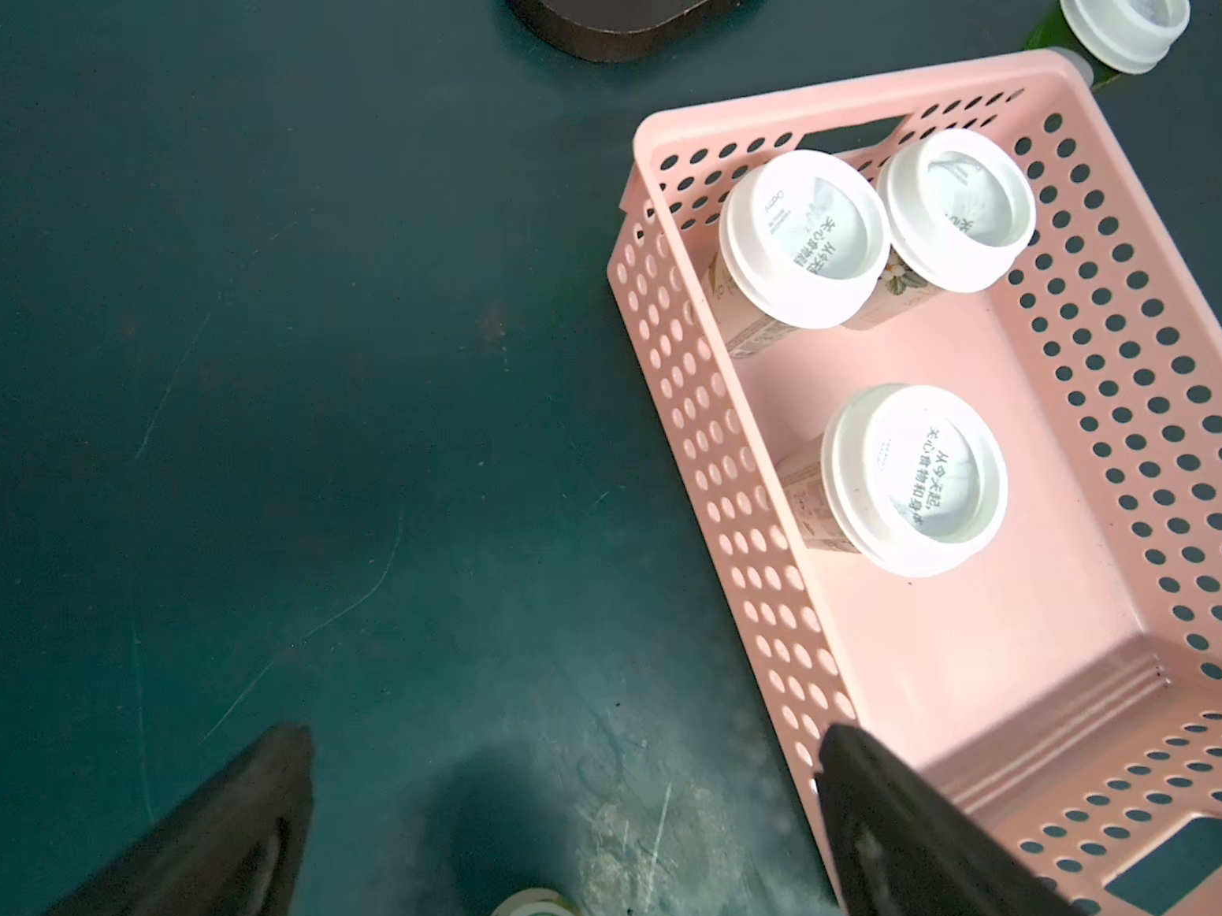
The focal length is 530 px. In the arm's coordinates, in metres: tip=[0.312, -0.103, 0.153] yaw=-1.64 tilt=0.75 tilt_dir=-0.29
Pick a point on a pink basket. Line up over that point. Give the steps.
Pink basket: at (1098, 680)
Going straight down, the gripper lands at: (504, 668)
Offset right in the image ≈ 0.319 m
Offset up in the image ≈ -0.014 m
Image right, in the arm's axes = (cos(yaw), sin(yaw)) = (cos(-1.64), sin(-1.64)) = (-0.069, -0.998)
Image up, in the arm's axes = (-sin(yaw), cos(yaw)) = (0.998, -0.069)
Move = offset right × image right + offset up × image up = 0.319 × (-0.069, -0.998) + (-0.014) × (0.998, -0.069) = (-0.036, -0.317) m
Target = tip + move = (0.312, -0.103) + (-0.036, -0.317) = (0.276, -0.420) m
Length of the move = √((-0.036)² + (-0.317)²) = 0.319 m
Lined up before moving (within 0.02 m)? 0.319 ≥ 0.02, so no
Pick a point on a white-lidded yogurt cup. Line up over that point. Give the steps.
White-lidded yogurt cup: at (893, 487)
Going straight down, the gripper lands at: (504, 668)
Offset right in the image ≈ 0.145 m
Offset up in the image ≈ 0.066 m
Image right, in the arm's axes = (cos(yaw), sin(yaw)) = (cos(-1.64), sin(-1.64)) = (-0.069, -0.998)
Image up, in the arm's axes = (-sin(yaw), cos(yaw)) = (0.998, -0.069)
Move = offset right × image right + offset up × image up = 0.145 × (-0.069, -0.998) + 0.066 × (0.998, -0.069) = (0.056, -0.149) m
Target = tip + move = (0.312, -0.103) + (0.056, -0.149) = (0.368, -0.252) m
Length of the move = √(0.056² + (-0.149)²) = 0.159 m
Lined up before moving (within 0.02 m)? 0.159 ≥ 0.02, so no
